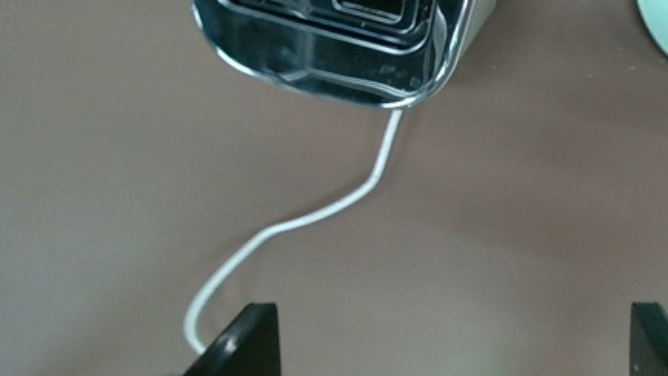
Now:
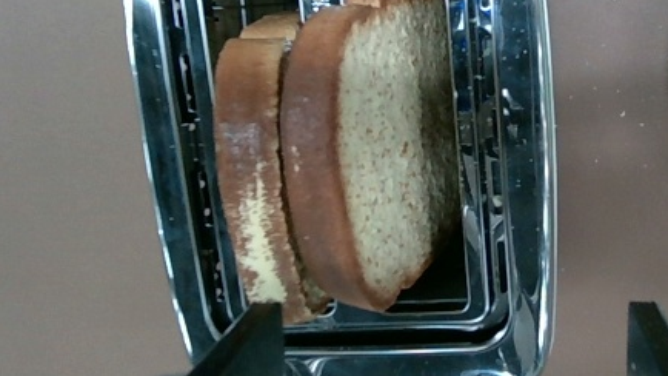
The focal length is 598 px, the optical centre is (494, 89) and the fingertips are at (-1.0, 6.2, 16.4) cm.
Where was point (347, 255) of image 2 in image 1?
out of view
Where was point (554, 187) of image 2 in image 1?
out of view
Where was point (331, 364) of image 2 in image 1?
[292, 32]
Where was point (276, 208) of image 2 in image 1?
out of view
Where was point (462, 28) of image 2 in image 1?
out of view
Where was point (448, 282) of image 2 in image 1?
[391, 1]
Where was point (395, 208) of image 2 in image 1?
out of view
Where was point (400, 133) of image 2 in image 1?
out of view
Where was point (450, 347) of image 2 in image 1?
[379, 45]
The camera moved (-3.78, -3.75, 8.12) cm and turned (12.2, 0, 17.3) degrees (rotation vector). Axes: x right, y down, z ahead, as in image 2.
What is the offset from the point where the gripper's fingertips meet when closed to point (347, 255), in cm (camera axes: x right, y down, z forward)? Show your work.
Match in image 1: out of view, so can't triangulate
Depth ≈ 18.2 cm
Right of the camera = (x - centre x) × depth / focal length = (347 - 494) × 18.2 / 598 = -4.5 cm
Down from the camera = (y - centre y) × depth / focal length = (255 - 89) × 18.2 / 598 = 5.1 cm
From the fingertips = (right, down, depth) - fingertips = (-4.5, 5.1, 18.2) - (-1.0, 6.2, 16.4) = (-3.5, -1.1, 1.8) cm
Would closing now pinch that exact spot? no
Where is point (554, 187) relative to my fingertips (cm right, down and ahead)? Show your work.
Match in image 1: out of view, so can't triangulate
Depth ≈ 22.6 cm
Right of the camera = (x - centre x) × depth / focal length = (554 - 494) × 22.6 / 598 = 2.3 cm
Down from the camera = (y - centre y) × depth / focal length = (187 - 89) × 22.6 / 598 = 3.7 cm
From the fingertips = (right, down, depth) - fingertips = (2.3, 3.7, 22.6) - (-1.0, 6.2, 16.4) = (3.3, -2.5, 6.2) cm
Would closing now pinch that exact spot? no
